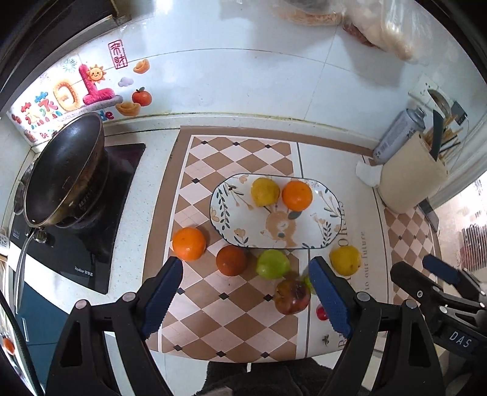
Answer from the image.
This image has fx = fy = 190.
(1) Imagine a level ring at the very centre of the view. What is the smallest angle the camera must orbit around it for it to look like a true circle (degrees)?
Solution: Around 27 deg
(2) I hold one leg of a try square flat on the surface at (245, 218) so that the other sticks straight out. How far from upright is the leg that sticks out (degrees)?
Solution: Around 0 deg
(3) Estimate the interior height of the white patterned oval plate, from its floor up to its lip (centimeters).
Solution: Around 1.9 cm
